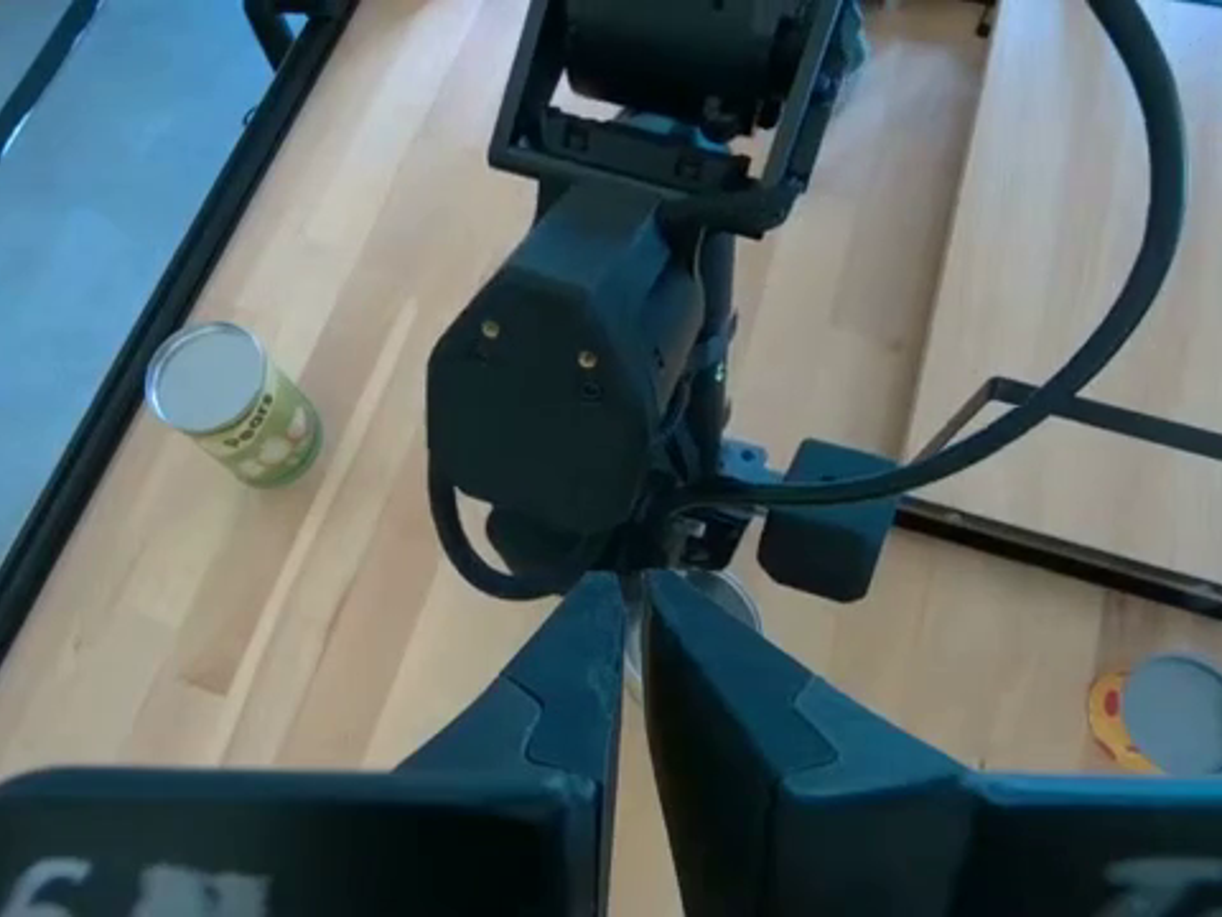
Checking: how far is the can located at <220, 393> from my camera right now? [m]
It's about 0.453 m away.

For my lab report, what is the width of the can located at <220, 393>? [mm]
Approximately 58 mm.

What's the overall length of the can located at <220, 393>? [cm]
About 11.2 cm, I think.

